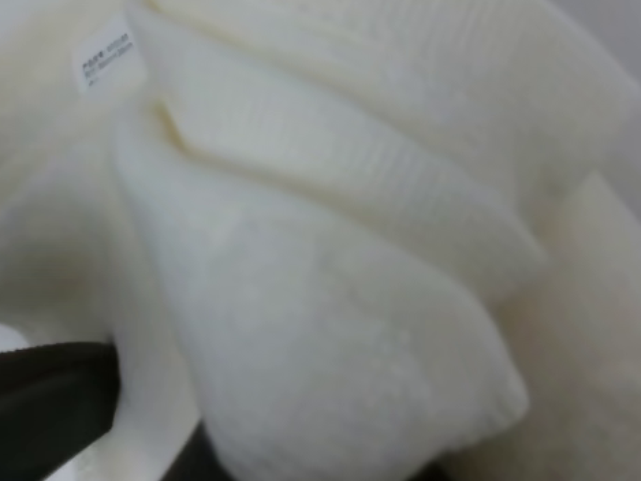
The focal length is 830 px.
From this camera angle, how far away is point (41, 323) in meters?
0.21

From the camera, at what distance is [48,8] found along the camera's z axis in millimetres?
195

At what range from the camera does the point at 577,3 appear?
151 millimetres

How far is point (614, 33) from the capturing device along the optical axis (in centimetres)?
14.9
